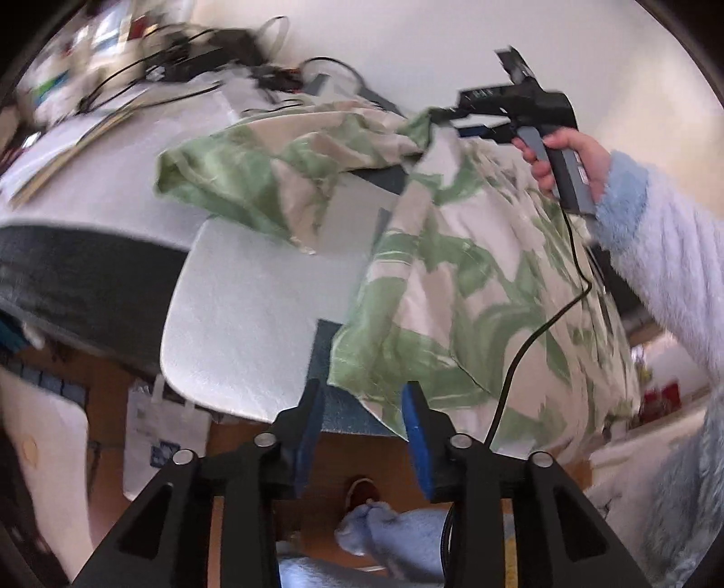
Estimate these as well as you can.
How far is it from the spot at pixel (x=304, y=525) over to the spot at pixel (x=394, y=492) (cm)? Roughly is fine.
The spot at pixel (x=304, y=525) and the spot at pixel (x=394, y=492) sit about 31 cm from each other.

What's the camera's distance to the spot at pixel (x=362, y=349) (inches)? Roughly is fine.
Along the camera's viewing axis, the spot at pixel (x=362, y=349) is 6 in out.

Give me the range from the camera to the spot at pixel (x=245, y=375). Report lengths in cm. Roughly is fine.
Seen from the camera, the spot at pixel (x=245, y=375) lies at a depth of 13 cm.

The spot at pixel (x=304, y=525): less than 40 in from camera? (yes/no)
Yes

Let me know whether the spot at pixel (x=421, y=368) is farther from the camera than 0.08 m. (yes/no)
Yes

